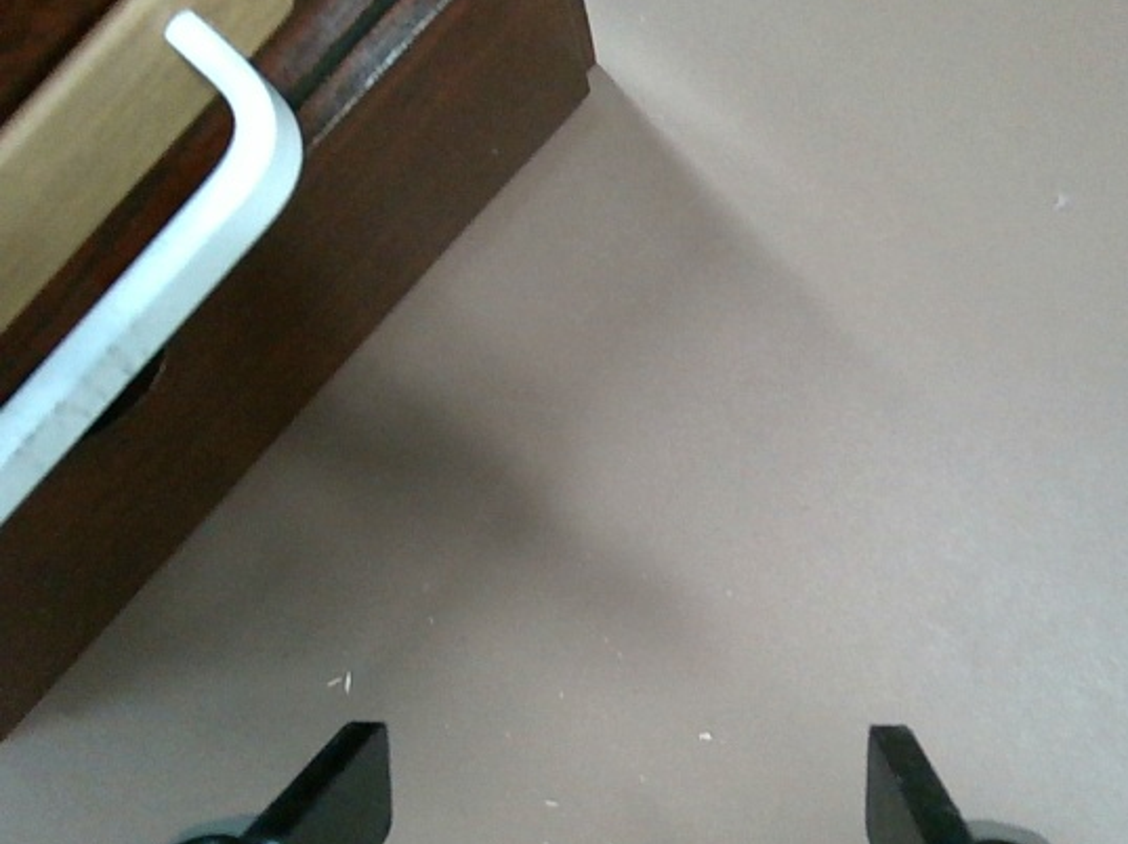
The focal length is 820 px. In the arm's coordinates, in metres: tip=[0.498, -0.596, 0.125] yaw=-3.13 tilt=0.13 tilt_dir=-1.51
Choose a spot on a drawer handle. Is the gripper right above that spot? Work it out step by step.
Drawer handle: pixel (236, 204)
Going straight down, the gripper lands at: (654, 646)
Error right in the picture ≈ -0.067 m
Error up in the picture ≈ 0.109 m
Picture right, in the arm's axes = (cos(yaw), sin(yaw)) = (cos(-3.13), sin(-3.13)) = (-1.000, -0.012)
Picture up, in the arm's axes = (-sin(yaw), cos(yaw)) = (0.012, -1.000)
Move = error right * picture right + error up * picture up = -0.067 * (-1.000, -0.012) + 0.109 * (0.012, -1.000) = (0.068, -0.108) m
Goal = tip + move = (0.498, -0.596) + (0.068, -0.108) = (0.566, -0.704) m
Distance to move = sqrt(0.068^2 + (-0.108)^2) = 0.128 m
Lined up (within 0.02 m)? 0.128 >= 0.02, so no
